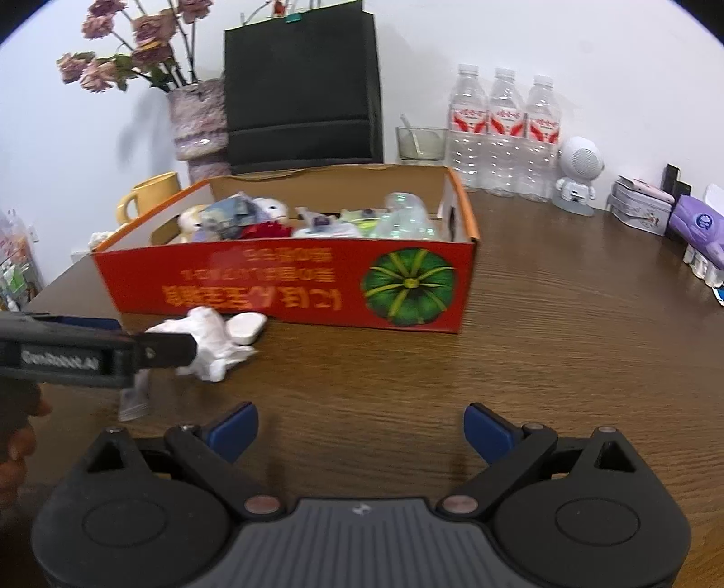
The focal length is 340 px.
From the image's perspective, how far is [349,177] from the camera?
38.5cm

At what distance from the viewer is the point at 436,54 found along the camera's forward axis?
0.42 metres

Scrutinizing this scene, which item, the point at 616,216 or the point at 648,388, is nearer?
the point at 648,388

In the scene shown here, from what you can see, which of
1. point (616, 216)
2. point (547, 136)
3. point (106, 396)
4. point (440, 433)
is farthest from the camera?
point (616, 216)

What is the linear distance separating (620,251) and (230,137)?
632mm

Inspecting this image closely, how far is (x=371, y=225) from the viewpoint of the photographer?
0.34 meters

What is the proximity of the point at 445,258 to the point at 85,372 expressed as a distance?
7.87 inches

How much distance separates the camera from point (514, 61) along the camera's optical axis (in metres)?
0.39

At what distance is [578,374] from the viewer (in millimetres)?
193

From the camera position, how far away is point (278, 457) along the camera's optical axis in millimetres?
162

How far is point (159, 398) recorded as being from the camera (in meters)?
0.19

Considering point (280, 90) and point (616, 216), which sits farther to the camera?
point (616, 216)

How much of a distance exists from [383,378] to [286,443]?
0.231 ft

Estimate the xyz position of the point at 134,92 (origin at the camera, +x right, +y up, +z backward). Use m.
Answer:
(-0.575, 0.588, -0.543)

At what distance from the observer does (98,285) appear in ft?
1.11

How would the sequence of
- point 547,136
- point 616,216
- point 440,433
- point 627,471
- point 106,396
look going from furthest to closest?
point 616,216
point 547,136
point 106,396
point 440,433
point 627,471

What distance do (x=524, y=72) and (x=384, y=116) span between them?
26.9 centimetres

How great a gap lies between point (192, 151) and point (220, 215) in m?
0.37

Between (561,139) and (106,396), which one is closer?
(106,396)

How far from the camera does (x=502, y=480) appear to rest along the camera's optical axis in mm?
63

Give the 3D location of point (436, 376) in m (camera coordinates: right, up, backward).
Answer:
(0.046, -0.031, -0.202)

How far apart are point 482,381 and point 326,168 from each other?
316mm

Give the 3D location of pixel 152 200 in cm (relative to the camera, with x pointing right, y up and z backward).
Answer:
(-37.2, 22.2, -48.2)
